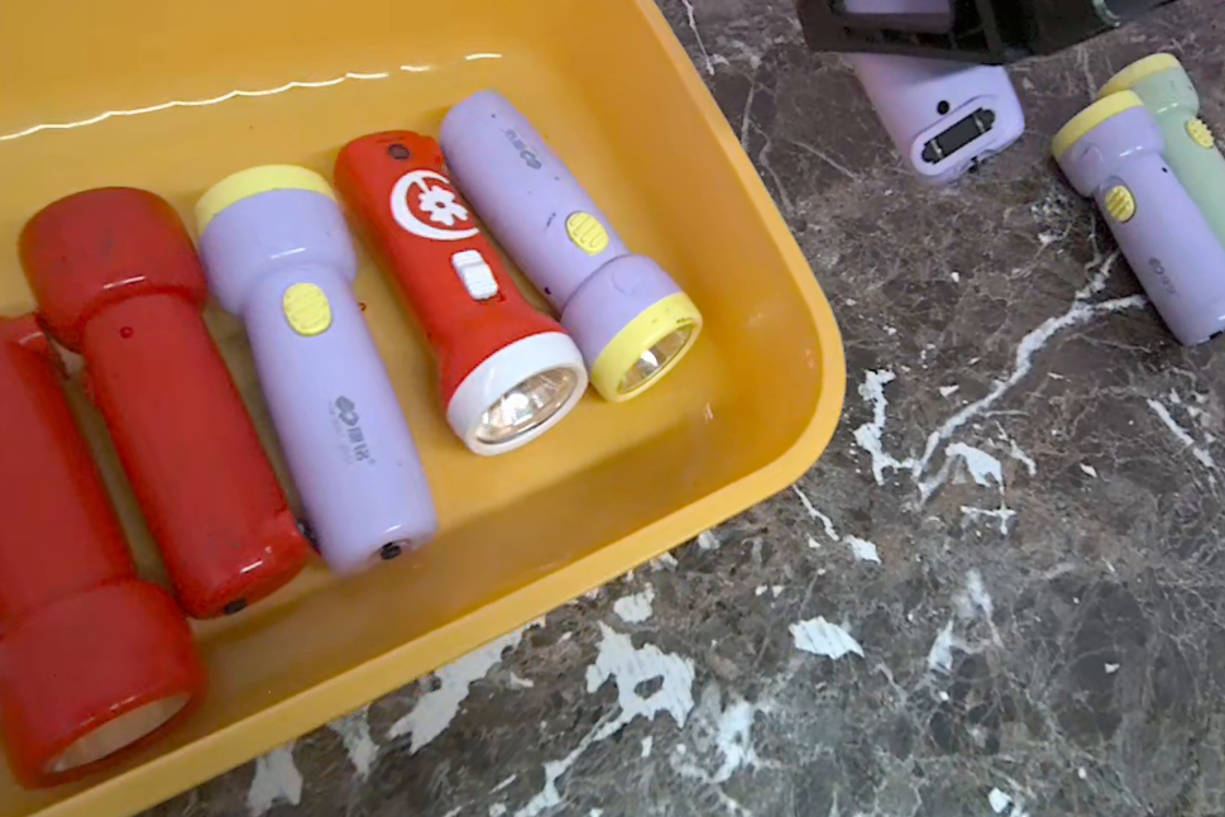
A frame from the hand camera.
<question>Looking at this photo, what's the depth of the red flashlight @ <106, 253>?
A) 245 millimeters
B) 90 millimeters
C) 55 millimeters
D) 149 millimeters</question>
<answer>A</answer>
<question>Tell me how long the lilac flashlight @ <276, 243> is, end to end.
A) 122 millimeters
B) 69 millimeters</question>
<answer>A</answer>
